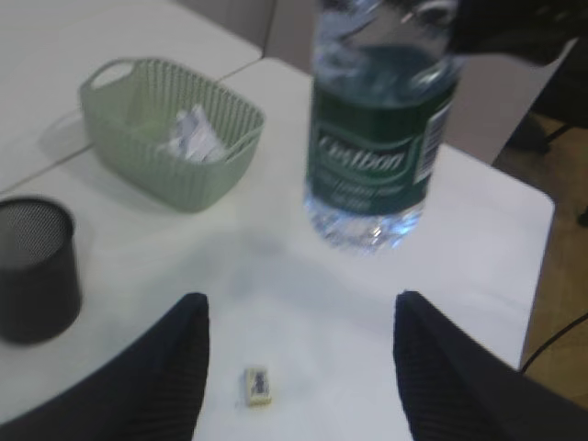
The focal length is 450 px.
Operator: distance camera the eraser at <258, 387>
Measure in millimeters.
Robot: 422 mm or so.
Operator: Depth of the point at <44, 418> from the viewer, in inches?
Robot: It's 2.6 in away.
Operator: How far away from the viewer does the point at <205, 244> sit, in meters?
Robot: That's 0.541 m.
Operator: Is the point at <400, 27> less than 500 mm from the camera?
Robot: yes
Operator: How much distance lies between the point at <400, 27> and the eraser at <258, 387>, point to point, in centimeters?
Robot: ~33.9 cm
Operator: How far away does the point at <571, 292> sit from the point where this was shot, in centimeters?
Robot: Somewhere near 164.3 cm.
